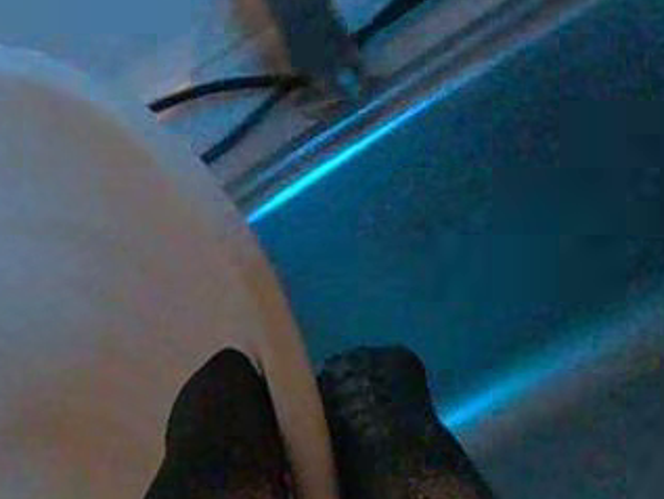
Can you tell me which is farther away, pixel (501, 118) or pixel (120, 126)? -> That's pixel (501, 118).
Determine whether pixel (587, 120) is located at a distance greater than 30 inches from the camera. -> no
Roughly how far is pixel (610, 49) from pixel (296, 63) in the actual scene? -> Just about 5.4 inches.
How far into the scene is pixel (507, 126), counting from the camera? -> Around 15.7 inches.
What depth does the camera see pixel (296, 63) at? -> It's roughly 15.2 inches from the lens.
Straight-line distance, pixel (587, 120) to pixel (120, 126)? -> Approximately 13.5 inches.
